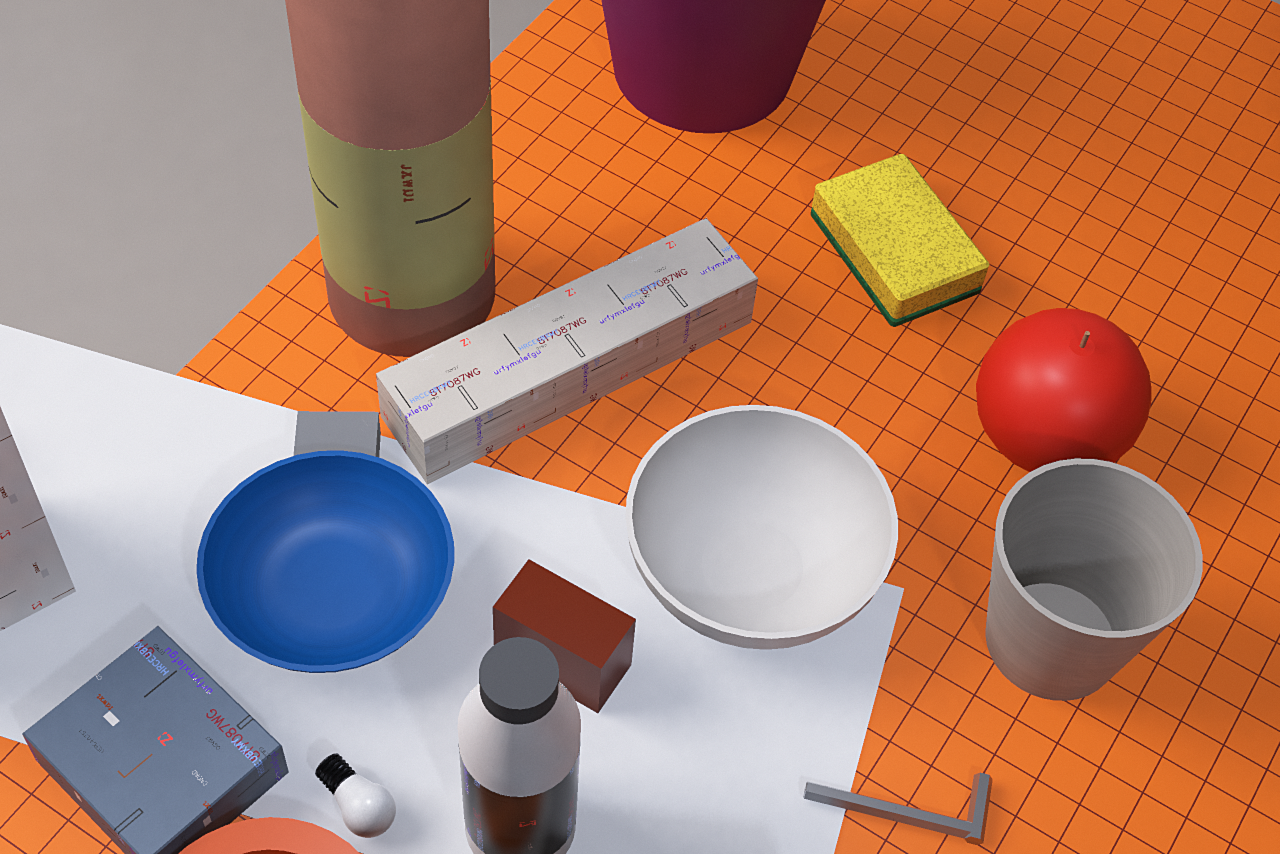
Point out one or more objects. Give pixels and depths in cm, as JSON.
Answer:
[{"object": "bottle", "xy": [519, 753], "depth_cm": 70.9}, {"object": "bowl", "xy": [325, 561], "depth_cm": 88.0}]

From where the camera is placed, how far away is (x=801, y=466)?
35.51 inches

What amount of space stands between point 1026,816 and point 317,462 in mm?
366

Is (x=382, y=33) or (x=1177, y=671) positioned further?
(x=1177, y=671)

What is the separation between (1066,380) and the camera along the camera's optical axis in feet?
2.871

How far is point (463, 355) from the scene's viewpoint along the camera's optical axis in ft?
2.983

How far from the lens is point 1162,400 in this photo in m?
0.964

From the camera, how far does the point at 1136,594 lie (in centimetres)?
85.8

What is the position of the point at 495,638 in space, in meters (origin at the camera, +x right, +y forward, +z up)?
(-0.066, 0.848, -0.097)

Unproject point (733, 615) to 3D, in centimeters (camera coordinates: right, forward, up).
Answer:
(4.4, 87.4, -8.9)

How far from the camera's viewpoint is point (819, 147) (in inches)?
41.43

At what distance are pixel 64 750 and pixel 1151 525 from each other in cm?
48.7

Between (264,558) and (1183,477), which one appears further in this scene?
(1183,477)

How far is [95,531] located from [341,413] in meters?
0.129

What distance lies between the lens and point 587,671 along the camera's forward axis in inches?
32.27

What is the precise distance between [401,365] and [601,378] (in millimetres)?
101

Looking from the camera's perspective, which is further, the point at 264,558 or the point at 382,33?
the point at 264,558

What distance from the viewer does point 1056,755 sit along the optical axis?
84.7 centimetres
